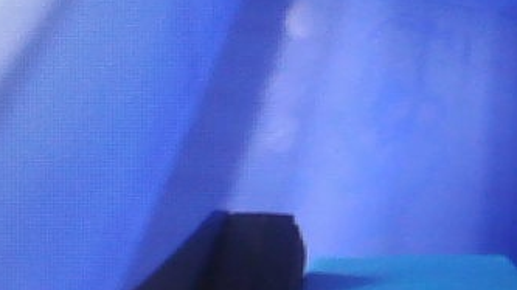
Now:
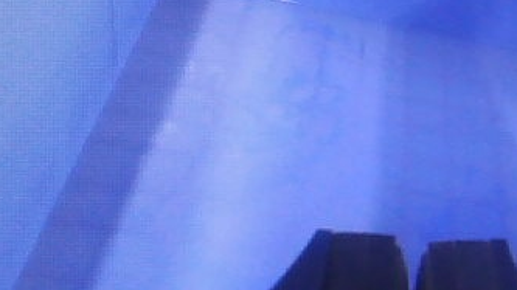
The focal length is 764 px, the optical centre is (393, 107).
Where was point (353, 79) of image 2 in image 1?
[457, 88]
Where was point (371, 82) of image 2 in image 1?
[478, 91]
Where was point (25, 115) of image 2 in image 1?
[89, 194]
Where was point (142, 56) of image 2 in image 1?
[226, 70]
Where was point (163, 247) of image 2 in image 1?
out of view
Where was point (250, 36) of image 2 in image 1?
[343, 38]
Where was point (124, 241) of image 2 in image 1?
out of view
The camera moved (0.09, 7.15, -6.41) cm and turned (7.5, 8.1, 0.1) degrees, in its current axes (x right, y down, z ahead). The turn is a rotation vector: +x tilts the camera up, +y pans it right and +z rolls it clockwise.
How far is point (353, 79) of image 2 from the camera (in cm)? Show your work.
Match in image 1: (457, 88)
Lens distortion: small
Without the rotation = (457, 88) rotated by (-7.5, -8.1, -0.1) degrees = (349, 188)
Disparity in y = 188 - 79 = 109 px
Pixels from centre = 188 - 107 = 81 px
Depth = (focal length × move down - pixels from centre × move ahead) / disparity = (764 × 7.15 - 81 × (-6.41)) / 109 = (5462.6 - (-519.21)) / 109 = 5981.81 / 109 = 54.9 cm
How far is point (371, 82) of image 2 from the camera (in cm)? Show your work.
Match in image 1: (478, 91)
Lens distortion: small
Without the rotation = (478, 91) rotated by (-7.5, -8.1, -0.1) degrees = (370, 191)
Disparity in y = 191 - 82 = 109 px
Pixels from centre = 191 - 107 = 84 px
Depth = (focal length × move down - pixels from centre × move ahead) / disparity = (764 × 7.15 - 84 × (-6.41)) / 109 = (5462.6 - (-538.44)) / 109 = 6001.04 / 109 = 55.1 cm
